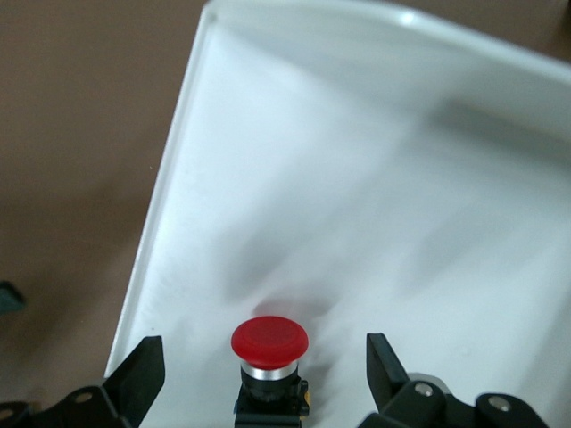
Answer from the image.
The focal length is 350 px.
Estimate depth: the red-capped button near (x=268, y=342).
0.172 meters
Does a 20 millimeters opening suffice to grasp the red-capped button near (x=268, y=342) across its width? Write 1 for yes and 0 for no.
0
